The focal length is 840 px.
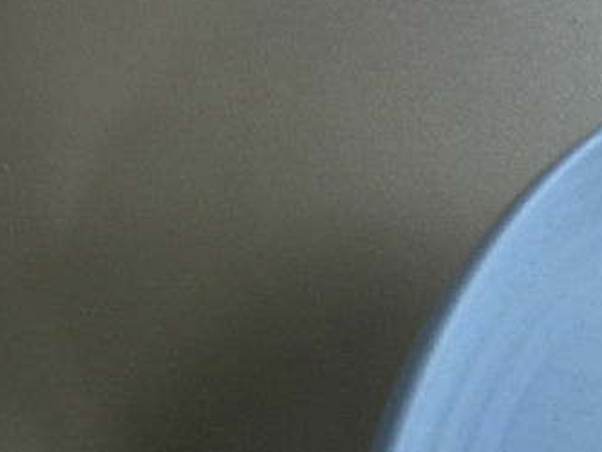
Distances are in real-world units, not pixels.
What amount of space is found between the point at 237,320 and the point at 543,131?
0.104 m

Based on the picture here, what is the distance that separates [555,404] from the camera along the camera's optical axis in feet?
0.586

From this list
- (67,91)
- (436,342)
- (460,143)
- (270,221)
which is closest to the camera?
(436,342)

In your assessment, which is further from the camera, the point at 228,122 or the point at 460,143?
the point at 460,143

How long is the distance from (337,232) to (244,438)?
0.185 ft

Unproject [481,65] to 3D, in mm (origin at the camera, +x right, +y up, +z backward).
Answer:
(49, 44, -230)

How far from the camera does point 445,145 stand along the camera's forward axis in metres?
0.228

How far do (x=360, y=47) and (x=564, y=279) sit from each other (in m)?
0.079

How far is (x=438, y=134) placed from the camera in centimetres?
22.6

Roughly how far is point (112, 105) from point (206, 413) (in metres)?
0.077

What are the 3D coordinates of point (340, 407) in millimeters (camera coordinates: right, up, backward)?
(10, -47, -220)

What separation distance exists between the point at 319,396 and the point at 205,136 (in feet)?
0.240

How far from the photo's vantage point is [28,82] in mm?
182

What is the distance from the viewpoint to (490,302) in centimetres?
16.6

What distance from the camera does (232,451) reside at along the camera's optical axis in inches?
8.21

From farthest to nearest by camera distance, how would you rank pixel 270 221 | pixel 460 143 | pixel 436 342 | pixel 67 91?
pixel 460 143
pixel 270 221
pixel 67 91
pixel 436 342

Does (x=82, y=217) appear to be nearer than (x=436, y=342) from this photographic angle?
No

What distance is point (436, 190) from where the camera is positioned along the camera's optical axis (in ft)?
0.747

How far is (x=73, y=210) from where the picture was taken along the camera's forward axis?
0.188 m

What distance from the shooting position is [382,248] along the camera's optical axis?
0.728ft

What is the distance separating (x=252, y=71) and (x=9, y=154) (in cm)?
6.0

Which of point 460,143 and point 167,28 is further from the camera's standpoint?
point 460,143

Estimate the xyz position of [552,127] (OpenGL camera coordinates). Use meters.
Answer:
(0.072, 0.028, -0.242)
